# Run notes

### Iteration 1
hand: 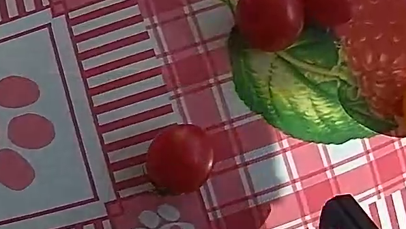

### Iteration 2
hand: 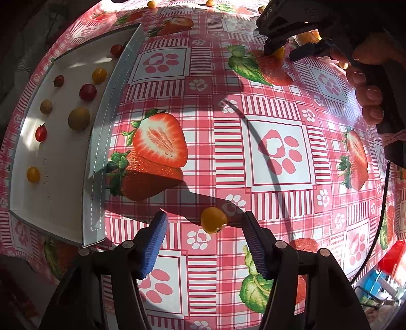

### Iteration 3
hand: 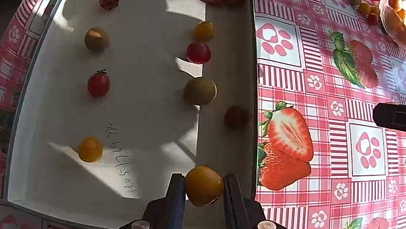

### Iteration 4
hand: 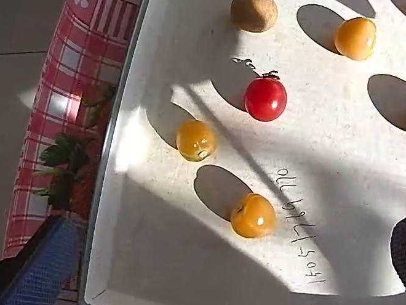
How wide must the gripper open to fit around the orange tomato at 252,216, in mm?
21 millimetres.
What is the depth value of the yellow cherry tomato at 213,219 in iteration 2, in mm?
112 millimetres.
